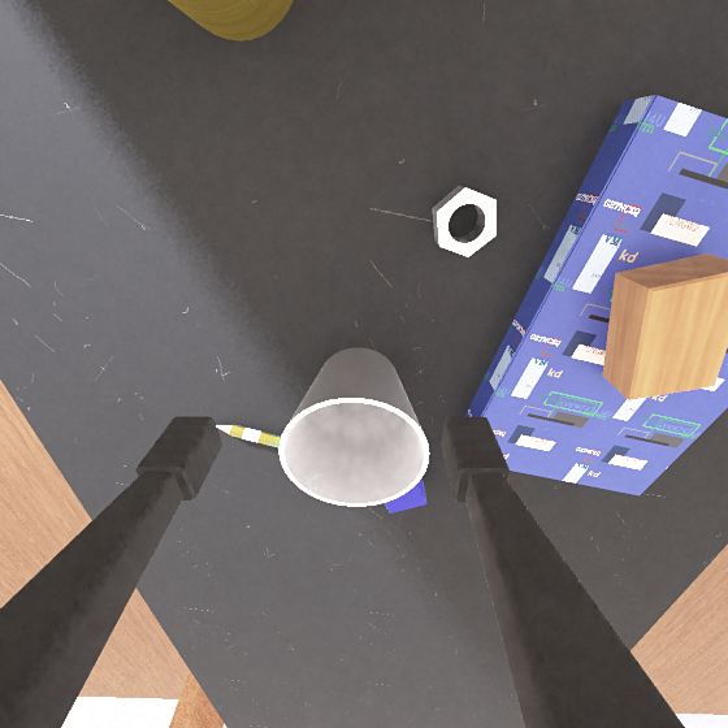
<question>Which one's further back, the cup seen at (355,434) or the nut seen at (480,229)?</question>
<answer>the cup</answer>
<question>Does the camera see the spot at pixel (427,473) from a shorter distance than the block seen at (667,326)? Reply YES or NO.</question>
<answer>NO</answer>
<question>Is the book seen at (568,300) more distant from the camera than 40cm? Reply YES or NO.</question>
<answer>NO</answer>
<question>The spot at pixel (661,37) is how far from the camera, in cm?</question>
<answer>approximately 16.3cm</answer>
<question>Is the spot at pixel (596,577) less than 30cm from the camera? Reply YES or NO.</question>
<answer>NO</answer>
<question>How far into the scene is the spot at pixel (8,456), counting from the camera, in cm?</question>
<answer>approximately 167.4cm</answer>
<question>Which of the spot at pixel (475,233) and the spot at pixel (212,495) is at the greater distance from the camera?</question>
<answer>the spot at pixel (212,495)</answer>
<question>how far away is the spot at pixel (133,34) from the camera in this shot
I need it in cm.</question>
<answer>approximately 16.7cm</answer>
